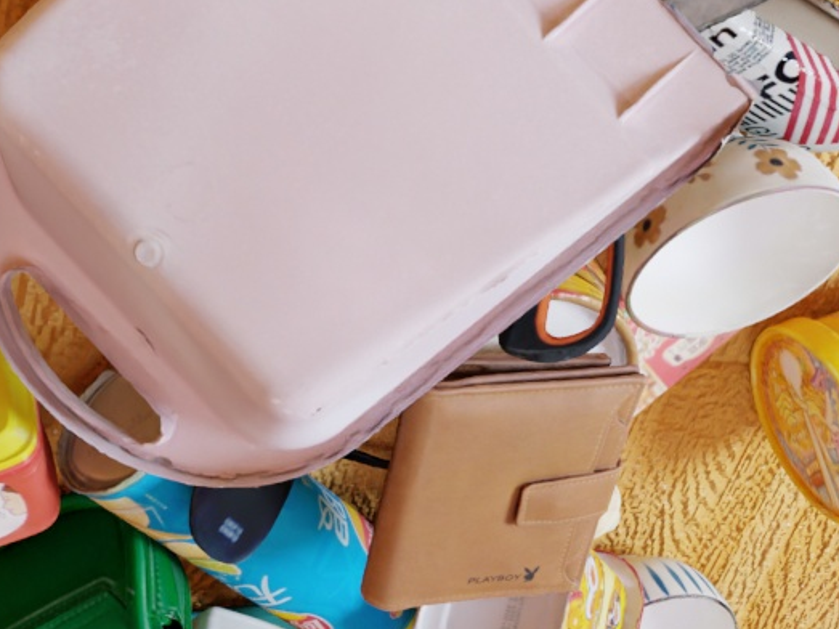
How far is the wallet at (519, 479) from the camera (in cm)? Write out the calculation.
Endpoints: (367, 599), (632, 357)
True size ≈ 15.7 cm
Size in pixels = √((632 - 367)² + (599 - 357)²) = 359 px
Focal length ≈ 1470 px
Depth = focal length × true size / size in pixels = 1470 × 15.7 / 359 = 64.3 cm
